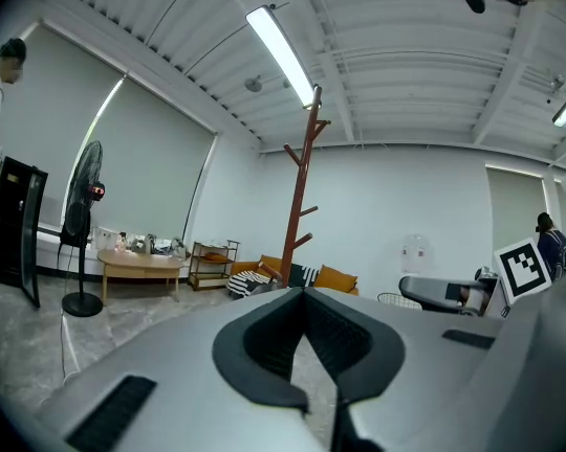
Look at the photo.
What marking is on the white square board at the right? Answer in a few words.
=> A black-and-white square marker pattern
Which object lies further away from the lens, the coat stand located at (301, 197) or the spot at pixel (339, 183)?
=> the spot at pixel (339, 183)
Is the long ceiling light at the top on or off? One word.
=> On
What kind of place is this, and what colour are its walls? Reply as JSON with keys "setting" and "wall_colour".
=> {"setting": "indoor room", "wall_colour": "white"}
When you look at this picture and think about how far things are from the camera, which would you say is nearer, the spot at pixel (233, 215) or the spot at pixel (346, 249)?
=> the spot at pixel (346, 249)
